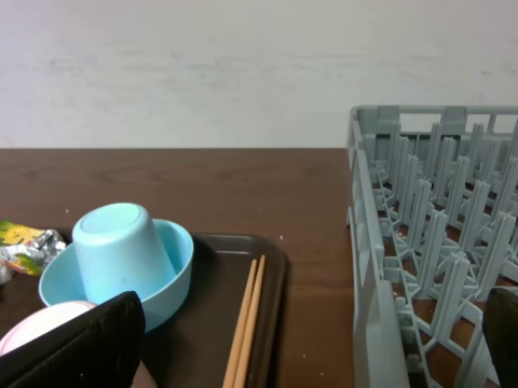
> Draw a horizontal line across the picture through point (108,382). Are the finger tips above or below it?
The finger tips appear above point (108,382) in the picture.
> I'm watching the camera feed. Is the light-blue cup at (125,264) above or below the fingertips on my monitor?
In the image, the light-blue cup at (125,264) is above the fingertips.
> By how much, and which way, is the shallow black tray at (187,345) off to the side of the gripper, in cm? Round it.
Should be 9 cm to the left.
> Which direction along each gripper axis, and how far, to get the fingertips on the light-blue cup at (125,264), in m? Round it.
In the tool frame, the offset from the fingertips to the light-blue cup at (125,264) is 0.14 m to the left, 0.09 m down and 0.15 m forward.
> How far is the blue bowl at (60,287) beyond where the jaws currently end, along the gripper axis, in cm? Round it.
It's 15 cm.
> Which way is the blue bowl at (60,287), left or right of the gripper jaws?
Hmm, left.
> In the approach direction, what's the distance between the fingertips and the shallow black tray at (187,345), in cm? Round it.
The shallow black tray at (187,345) is 13 cm ahead.
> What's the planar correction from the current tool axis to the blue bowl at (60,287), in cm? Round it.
To line the gripper up with the blue bowl at (60,287) in its own frame, it should move 20 cm to the left and 12 cm down.
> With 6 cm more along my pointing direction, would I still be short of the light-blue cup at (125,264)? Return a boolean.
True
